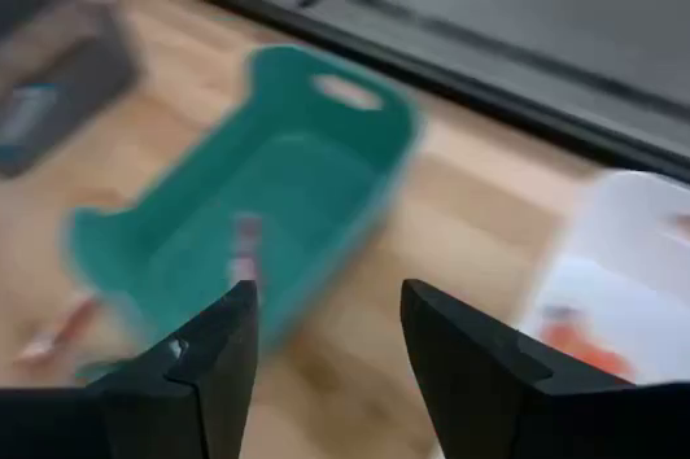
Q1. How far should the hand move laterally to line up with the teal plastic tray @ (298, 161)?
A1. left by 1.4 cm

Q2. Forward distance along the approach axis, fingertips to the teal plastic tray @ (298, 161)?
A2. roughly 24.1 cm

